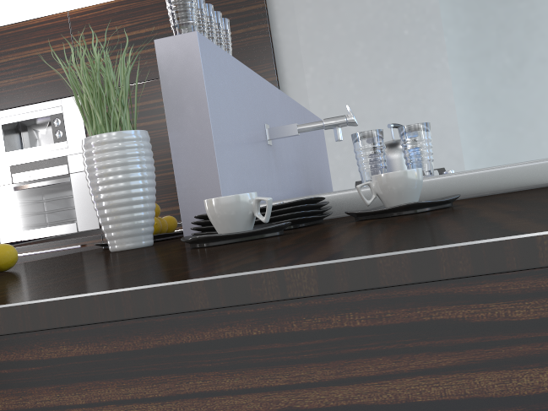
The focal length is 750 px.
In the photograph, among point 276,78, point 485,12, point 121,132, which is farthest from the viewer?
point 485,12

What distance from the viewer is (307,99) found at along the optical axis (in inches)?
197

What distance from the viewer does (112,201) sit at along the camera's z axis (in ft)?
5.04

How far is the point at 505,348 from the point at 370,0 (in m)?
4.69

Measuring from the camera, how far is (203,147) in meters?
1.62

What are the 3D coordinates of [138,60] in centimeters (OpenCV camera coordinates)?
(-94, -100, 515)

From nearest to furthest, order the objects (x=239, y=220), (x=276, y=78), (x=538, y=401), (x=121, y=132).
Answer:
(x=538, y=401)
(x=239, y=220)
(x=121, y=132)
(x=276, y=78)

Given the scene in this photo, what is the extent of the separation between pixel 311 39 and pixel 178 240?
3471mm

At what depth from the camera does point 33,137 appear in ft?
18.4

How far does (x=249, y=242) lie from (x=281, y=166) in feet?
4.75

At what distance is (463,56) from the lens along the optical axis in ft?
18.5

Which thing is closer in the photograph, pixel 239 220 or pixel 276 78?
pixel 239 220

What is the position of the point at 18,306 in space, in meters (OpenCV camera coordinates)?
(-0.18, 0.07, 0.52)

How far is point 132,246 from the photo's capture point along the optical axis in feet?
5.10

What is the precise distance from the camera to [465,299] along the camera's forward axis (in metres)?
0.47

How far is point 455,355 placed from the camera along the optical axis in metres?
0.47

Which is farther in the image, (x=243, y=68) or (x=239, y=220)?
(x=243, y=68)

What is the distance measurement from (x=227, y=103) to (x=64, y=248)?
374cm

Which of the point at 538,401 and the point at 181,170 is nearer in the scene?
the point at 538,401

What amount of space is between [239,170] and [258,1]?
341 cm

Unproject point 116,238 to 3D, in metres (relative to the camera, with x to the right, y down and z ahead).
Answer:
(-0.33, 0.07, 1.55)

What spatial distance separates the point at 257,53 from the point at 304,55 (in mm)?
315

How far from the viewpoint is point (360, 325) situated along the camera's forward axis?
481 millimetres
